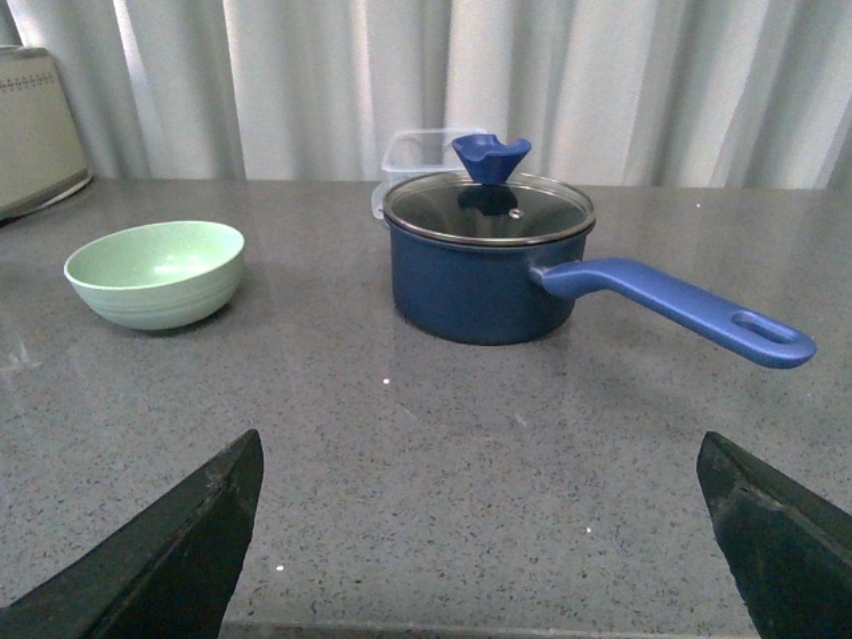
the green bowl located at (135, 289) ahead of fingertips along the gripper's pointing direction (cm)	26.5
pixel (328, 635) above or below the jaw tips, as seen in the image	below
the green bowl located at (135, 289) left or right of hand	left
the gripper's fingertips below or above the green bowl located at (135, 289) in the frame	below
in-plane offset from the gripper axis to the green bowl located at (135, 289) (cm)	left by 21.9, down by 9.7
